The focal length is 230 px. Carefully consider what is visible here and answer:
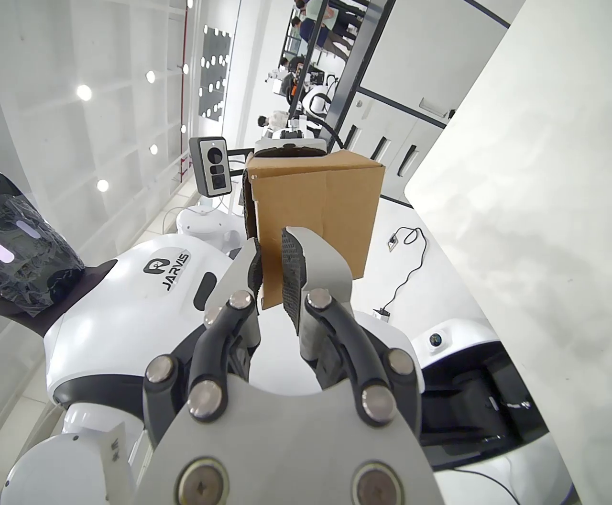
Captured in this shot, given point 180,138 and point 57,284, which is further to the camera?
point 180,138

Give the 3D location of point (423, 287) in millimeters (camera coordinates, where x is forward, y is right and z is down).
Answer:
(1517, 850, 306)

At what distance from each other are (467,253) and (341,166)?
0.463 m

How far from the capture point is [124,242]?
5.022 m

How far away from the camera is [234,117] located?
637.9cm

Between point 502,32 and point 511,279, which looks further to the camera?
point 502,32

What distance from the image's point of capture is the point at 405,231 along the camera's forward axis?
188.7cm

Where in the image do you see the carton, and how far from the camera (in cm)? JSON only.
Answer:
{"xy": [324, 205], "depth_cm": 13.8}

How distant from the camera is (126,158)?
4577 millimetres

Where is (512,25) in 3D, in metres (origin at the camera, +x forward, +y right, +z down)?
(0.454, 0.500, -0.500)

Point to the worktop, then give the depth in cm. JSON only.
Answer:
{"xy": [501, 168], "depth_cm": 42.7}

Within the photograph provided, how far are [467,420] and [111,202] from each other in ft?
19.076

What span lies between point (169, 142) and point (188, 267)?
691.3 centimetres

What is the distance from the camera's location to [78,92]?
327.9 centimetres

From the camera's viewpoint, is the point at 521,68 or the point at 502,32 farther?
the point at 502,32

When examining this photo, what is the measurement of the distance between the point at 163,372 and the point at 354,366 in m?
0.057

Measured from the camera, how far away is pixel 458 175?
0.534m

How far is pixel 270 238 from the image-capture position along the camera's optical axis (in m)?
0.134

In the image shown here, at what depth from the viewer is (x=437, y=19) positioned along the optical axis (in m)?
0.698
